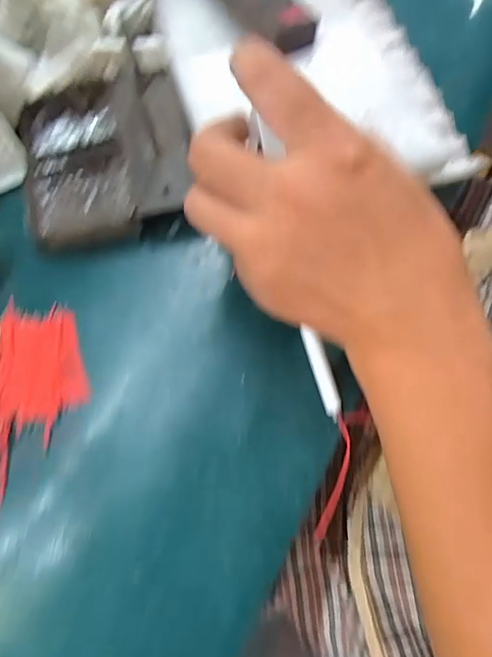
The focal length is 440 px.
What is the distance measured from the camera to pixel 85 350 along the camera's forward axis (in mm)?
249

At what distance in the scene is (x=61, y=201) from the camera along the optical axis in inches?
10.61

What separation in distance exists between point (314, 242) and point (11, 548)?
0.204 meters

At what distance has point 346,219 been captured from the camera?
0.164 m

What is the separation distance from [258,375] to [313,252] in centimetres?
9.8

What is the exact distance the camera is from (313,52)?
0.925 feet

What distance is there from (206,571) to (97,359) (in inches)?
4.91

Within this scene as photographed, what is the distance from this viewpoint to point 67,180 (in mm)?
272

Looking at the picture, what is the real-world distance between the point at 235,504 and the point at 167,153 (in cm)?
20.6

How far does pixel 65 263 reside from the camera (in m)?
0.257

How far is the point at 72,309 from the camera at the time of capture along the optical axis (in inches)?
9.95

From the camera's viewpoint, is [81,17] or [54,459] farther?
[81,17]

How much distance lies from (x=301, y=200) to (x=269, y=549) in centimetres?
16.5

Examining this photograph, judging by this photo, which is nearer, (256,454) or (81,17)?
(256,454)

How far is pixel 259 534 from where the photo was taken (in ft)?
0.715

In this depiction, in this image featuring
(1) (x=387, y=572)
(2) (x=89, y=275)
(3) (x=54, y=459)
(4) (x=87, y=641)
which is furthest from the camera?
(1) (x=387, y=572)

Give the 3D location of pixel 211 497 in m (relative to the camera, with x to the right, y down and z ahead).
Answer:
(-0.018, 0.088, 0.227)

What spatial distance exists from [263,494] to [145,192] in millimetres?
183

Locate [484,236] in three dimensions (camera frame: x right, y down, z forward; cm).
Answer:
(18.6, -7.1, 34.0)

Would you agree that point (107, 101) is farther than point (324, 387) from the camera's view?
Yes

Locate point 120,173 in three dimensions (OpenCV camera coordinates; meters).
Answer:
(-0.077, -0.095, 0.269)

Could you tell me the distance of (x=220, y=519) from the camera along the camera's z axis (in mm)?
222

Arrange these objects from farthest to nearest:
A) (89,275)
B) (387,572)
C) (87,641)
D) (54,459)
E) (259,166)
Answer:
(387,572), (89,275), (54,459), (87,641), (259,166)
